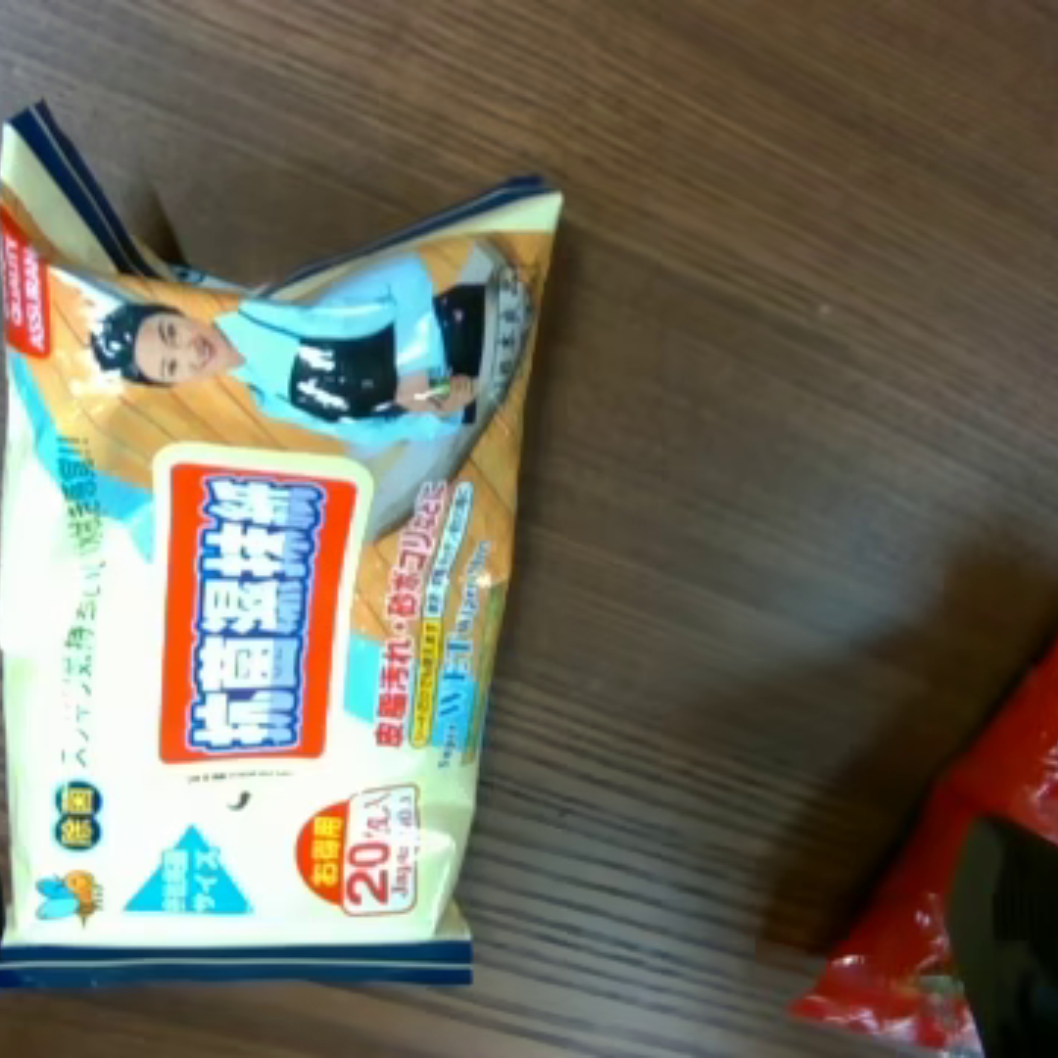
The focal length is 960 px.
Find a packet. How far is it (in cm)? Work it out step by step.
Position in the image: (260, 459)
Opposite edges: (2, 543), (504, 602)
Size in the image = sqrt((504 - 2)**2 + (602 - 543)**2) = 505 px
Real size ~ 12.3 cm
Distance from the camera = focal length * real size / size in the image = 960 * 12.3 / 505 = 23.4 cm
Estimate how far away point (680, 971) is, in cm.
32.0
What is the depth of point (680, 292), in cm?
26.0
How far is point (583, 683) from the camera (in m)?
0.29
